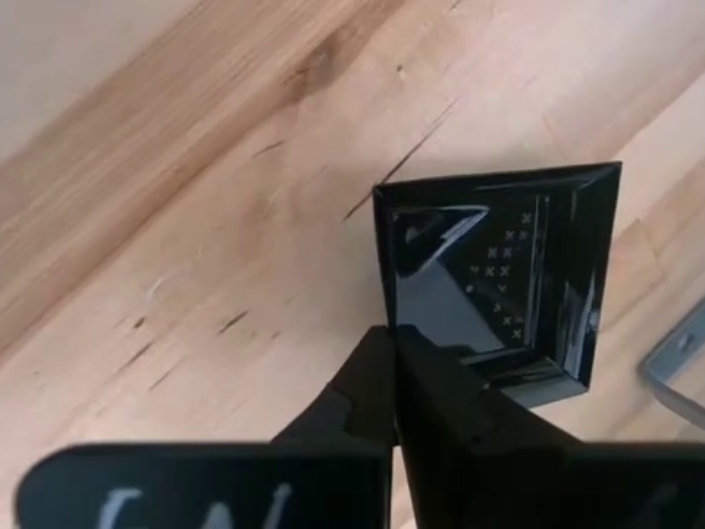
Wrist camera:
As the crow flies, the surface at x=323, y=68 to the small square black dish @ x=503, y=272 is 6.1 cm.
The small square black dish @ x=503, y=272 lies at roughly 11.3 cm from the camera.
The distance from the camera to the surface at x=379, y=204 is 10.5 cm.
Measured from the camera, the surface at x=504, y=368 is 12.3 cm away.
